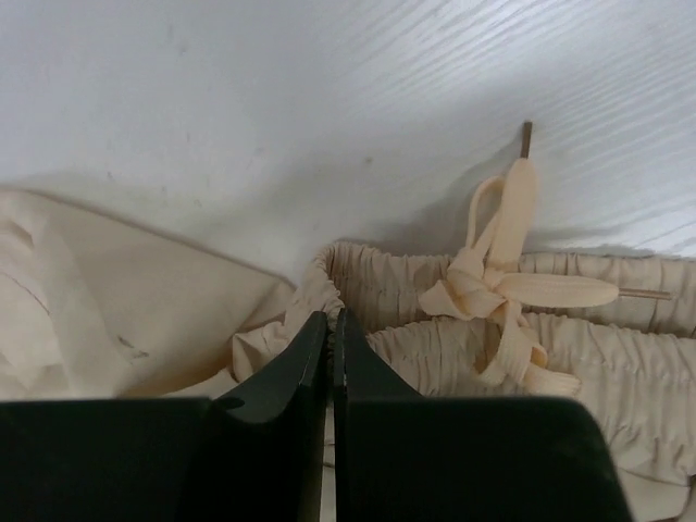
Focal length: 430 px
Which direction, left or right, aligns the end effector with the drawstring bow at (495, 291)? Right.
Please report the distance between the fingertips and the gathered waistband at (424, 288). About 4.0 cm.
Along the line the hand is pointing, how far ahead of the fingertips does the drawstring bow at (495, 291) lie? About 0.8 cm.
